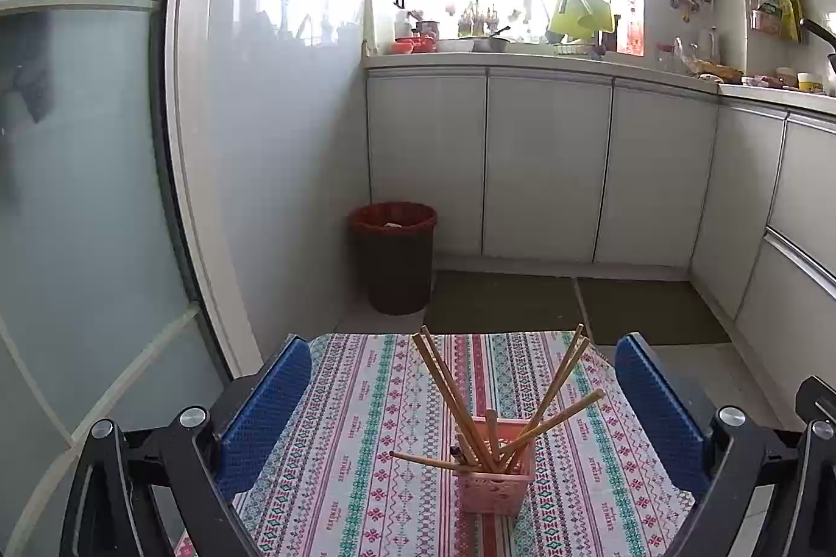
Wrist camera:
Can you tell me if the red-lined trash bin at 395,233 is too wide for a gripper that opens to 6 inches? (yes/no) Yes
To head to the pink utensil holder at 500,495, should the red-lined trash bin at 395,233 move down or up in the image? Down
Is the red-lined trash bin at 395,233 a place that the pink utensil holder at 500,495 reaches by moving closer to the camera or farther from the camera? Farther
For moving the red-lined trash bin at 395,233 to the patterned cloth at 368,535, state the direction in the image: up or down. Down
Going by the photo, to move the pink utensil holder at 500,495 to where the patterned cloth at 368,535 is, would you go right or left? Left
If the red-lined trash bin at 395,233 stays put, does the patterned cloth at 368,535 need a nudge closer to the camera or farther from the camera to meet it? Farther
